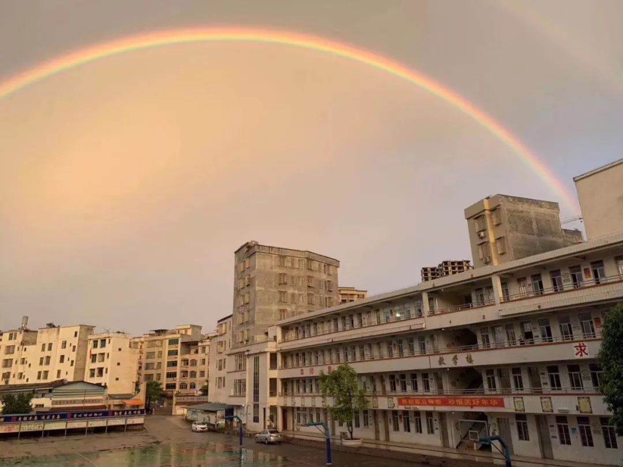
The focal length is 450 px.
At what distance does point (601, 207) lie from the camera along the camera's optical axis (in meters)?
32.0

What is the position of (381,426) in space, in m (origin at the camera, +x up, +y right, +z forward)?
(-18.89, 6.86, 44.50)

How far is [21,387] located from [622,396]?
292 ft

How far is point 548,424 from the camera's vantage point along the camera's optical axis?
3112cm

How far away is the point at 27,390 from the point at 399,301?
65521mm

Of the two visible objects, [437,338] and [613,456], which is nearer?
[613,456]

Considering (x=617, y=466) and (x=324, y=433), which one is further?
(x=324, y=433)

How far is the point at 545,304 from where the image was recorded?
30.3 m

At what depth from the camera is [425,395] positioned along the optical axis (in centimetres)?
3872

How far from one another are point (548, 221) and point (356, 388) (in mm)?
24932

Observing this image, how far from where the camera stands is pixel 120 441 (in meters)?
51.3

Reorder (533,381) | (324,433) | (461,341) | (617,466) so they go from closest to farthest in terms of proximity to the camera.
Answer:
1. (617,466)
2. (533,381)
3. (461,341)
4. (324,433)

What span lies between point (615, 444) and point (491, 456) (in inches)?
321

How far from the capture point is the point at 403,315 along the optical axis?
4334 centimetres

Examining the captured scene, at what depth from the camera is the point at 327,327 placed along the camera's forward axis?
5353 centimetres

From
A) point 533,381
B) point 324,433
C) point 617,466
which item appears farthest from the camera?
point 324,433

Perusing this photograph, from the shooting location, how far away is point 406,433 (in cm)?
4159

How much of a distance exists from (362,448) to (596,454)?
61.1 ft

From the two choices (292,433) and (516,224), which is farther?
(292,433)

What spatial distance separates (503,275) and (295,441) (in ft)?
95.8

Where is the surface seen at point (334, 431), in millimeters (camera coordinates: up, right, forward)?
(-21975, 2591, 50406)

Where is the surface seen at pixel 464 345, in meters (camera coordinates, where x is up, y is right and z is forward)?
(-9.63, 13.09, 39.00)

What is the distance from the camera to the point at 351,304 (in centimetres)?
4847
